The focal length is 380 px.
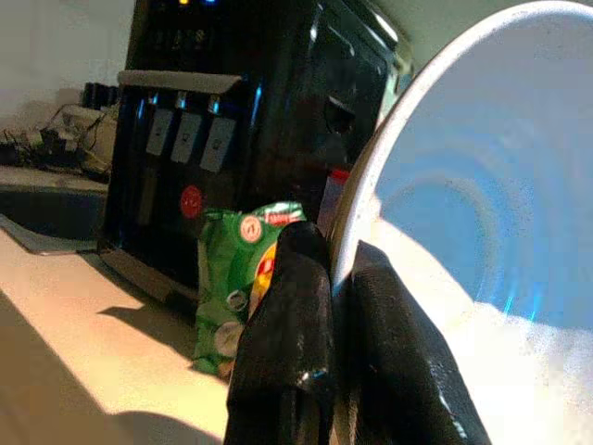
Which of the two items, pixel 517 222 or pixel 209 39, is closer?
pixel 517 222

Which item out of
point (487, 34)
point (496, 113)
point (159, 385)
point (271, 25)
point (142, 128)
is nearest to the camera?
point (487, 34)

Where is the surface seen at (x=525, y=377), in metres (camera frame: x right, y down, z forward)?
(0.093, 0.062, 0.153)

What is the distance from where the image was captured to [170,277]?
1.529ft

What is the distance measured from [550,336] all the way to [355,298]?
0.135 m

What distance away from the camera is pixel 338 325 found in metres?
0.073

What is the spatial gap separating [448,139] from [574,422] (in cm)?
12.4

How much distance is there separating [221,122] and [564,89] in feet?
1.202

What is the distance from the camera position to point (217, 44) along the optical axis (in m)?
0.446

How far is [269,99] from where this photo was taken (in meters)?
0.422

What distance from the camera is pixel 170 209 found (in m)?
0.550

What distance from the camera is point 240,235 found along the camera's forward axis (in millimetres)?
356

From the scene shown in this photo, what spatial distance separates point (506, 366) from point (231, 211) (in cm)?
26.5

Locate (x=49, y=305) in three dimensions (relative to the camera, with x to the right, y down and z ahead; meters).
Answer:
(-0.285, 0.092, 0.430)

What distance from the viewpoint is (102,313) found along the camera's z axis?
0.437 meters

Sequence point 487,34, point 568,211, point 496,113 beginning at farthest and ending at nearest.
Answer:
point 568,211 > point 496,113 > point 487,34

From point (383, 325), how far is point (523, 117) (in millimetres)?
109

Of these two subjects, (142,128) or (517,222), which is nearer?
(517,222)

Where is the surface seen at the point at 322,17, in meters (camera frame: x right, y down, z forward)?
(0.028, -0.240, 0.432)

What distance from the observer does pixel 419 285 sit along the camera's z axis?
0.470ft

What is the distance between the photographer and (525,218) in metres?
0.156

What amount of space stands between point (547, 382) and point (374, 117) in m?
0.497

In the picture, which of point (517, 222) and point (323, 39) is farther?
point (323, 39)
